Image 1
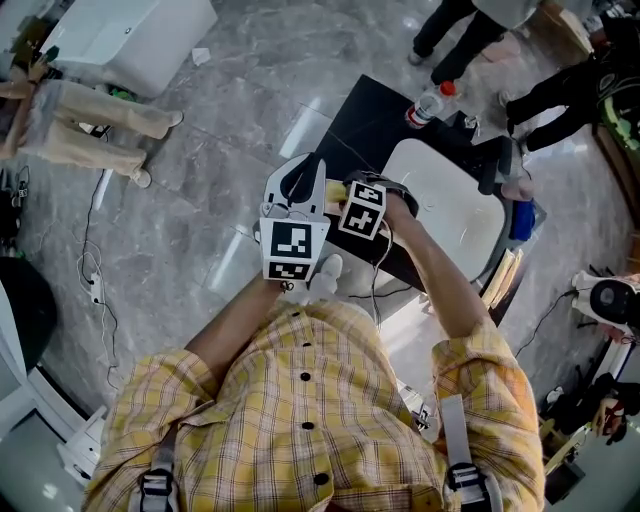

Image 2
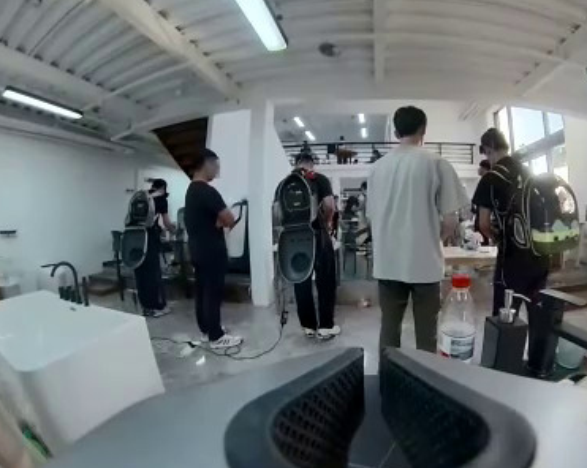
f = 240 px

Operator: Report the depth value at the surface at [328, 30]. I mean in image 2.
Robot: 2.1 m
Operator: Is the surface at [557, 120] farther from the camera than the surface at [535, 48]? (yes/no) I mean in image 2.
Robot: yes
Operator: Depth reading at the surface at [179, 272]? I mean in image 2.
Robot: 4.1 m
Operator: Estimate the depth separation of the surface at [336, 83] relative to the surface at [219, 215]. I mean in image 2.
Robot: 0.7 m
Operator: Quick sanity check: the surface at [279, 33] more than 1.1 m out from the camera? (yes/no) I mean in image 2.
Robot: yes
